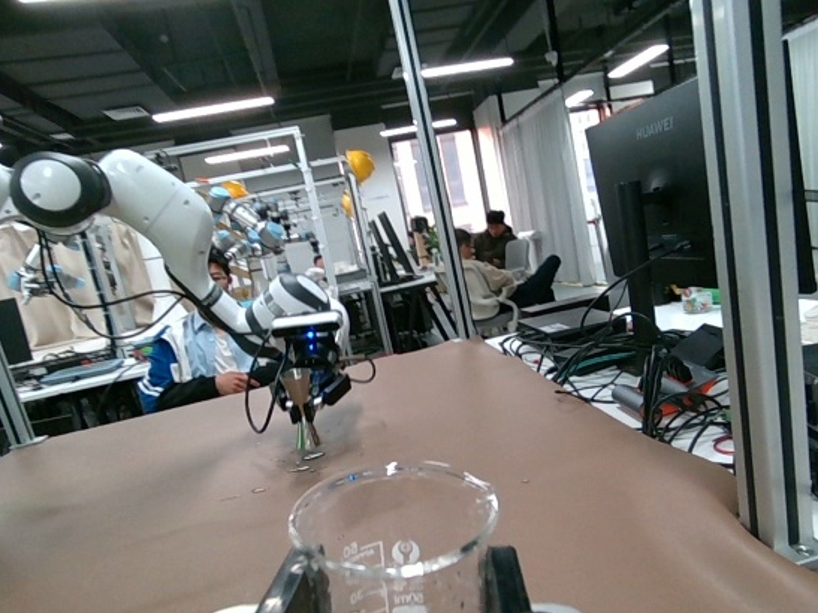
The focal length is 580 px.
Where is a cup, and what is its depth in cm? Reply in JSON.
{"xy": [391, 538], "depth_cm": 16.7}
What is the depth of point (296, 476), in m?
0.839
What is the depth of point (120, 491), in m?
0.931
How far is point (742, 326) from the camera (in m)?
0.426
